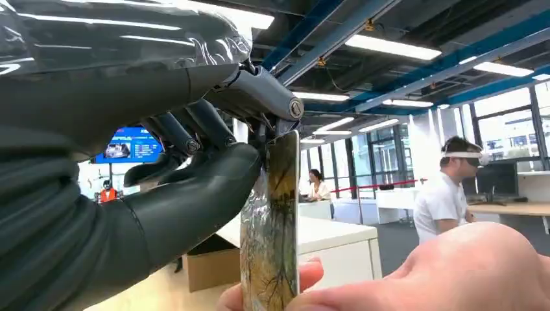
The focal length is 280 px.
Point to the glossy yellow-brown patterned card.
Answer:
(271,227)

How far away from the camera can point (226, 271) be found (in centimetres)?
87.9
